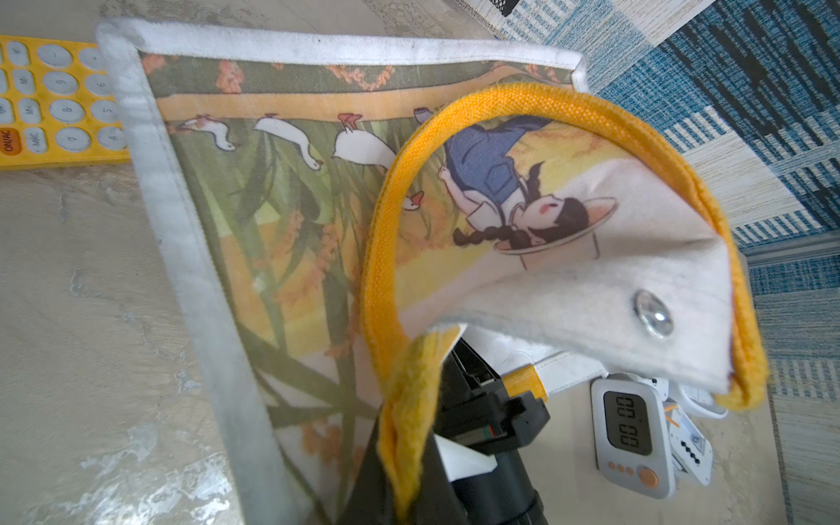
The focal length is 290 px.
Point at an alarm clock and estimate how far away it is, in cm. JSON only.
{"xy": [628, 414], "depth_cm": 32.4}
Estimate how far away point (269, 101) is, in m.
0.148
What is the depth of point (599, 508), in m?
0.313
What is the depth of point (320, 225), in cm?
14.0
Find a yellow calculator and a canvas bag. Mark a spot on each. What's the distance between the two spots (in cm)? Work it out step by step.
Yellow calculator: at (59, 123), depth ≈ 19.2 cm
Canvas bag: at (269, 124), depth ≈ 14.3 cm
Gap in the image plane ≈ 16.3 cm
Depth gap = 19.2 - 14.3 = 4.9 cm
Total distance = sqrt(gap in the image plane^2 + depth gap^2) = sqrt(16.3^2 + 4.9^2) = 17.0 cm
